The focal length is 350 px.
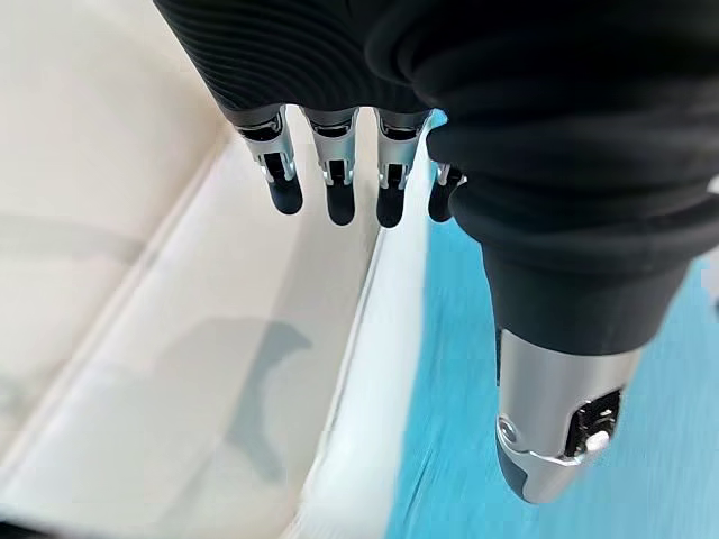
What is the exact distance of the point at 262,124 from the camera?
0.127m

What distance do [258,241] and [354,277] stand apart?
4.28 inches

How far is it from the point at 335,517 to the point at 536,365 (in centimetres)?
26.6

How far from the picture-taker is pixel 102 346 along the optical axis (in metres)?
0.211

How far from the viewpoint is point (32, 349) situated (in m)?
0.189

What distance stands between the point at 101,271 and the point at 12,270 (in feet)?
0.129

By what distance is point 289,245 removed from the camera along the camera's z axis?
314 millimetres

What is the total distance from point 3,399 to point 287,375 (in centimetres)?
16.4

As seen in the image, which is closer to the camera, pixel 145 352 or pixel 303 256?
pixel 145 352

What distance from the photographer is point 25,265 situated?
192mm

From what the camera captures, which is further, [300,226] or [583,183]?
[300,226]

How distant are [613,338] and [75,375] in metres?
0.255

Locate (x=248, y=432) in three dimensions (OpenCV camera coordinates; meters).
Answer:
(-0.088, 0.106, 0.260)

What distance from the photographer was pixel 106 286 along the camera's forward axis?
21.6 centimetres

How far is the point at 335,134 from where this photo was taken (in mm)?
149

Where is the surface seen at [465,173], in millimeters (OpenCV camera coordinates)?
(17, -20, 61)

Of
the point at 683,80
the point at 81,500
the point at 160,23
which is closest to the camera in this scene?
the point at 683,80

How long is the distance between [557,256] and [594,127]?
17 millimetres

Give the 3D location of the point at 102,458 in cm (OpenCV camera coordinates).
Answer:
(-15.5, 9.9, 20.7)

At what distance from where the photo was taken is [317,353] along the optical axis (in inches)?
12.34

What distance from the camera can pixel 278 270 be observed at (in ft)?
0.989

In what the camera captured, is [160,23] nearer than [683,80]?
No

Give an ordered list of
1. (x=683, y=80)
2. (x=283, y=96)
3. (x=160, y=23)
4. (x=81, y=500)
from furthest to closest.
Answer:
(x=160, y=23), (x=81, y=500), (x=283, y=96), (x=683, y=80)
